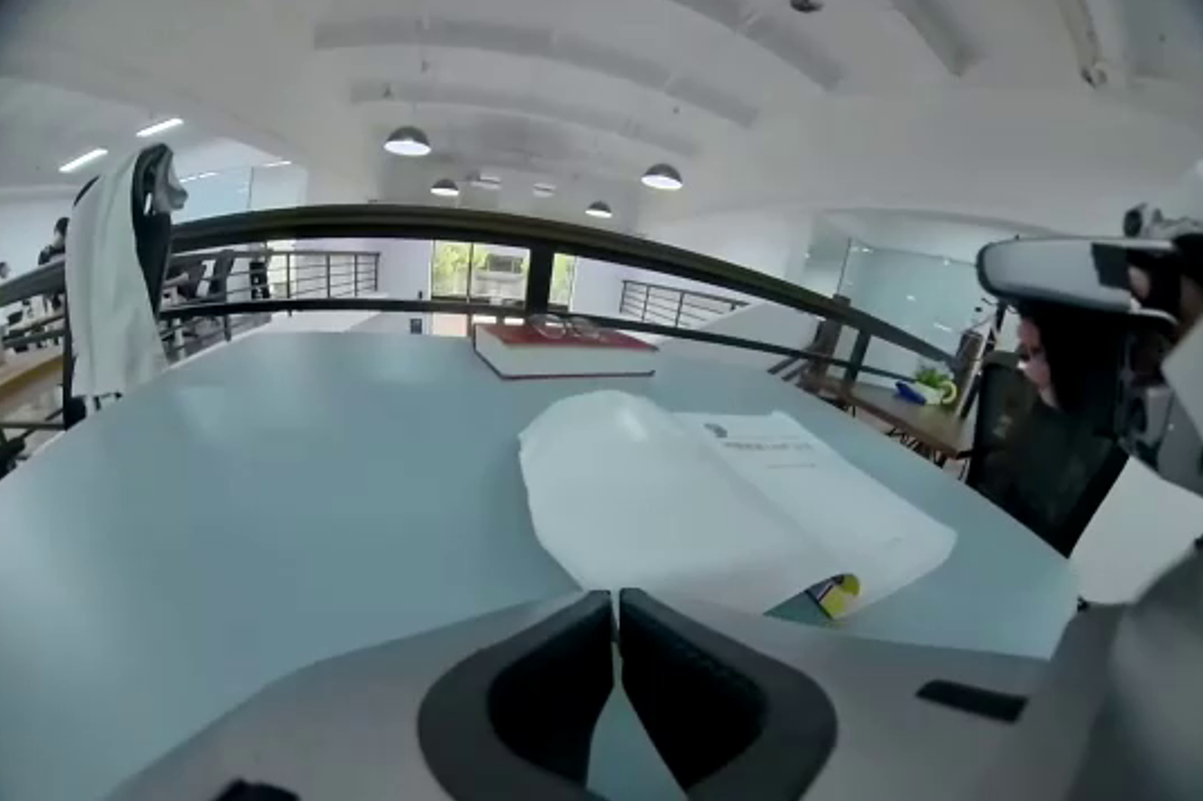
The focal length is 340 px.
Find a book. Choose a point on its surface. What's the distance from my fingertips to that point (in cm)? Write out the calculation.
Where the fingertips would meet: at (642, 590), depth ~ 11.0 cm
Book: at (517, 353), depth ~ 48.1 cm
Ahead = object depth - fingertip depth = 48.1 - 11.0 = 37.1 cm
Right of the fingertips ~ -15.8 cm
Down from the fingertips ~ -17.4 cm
Distance = sqrt(ahead**2 + right**2 + down**2) = sqrt(37.1**2 + (-15.8)**2 + (-17.4)**2) = 43.9 cm
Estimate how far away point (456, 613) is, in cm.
15.1
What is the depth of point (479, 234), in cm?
68.5
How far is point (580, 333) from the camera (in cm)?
58.6
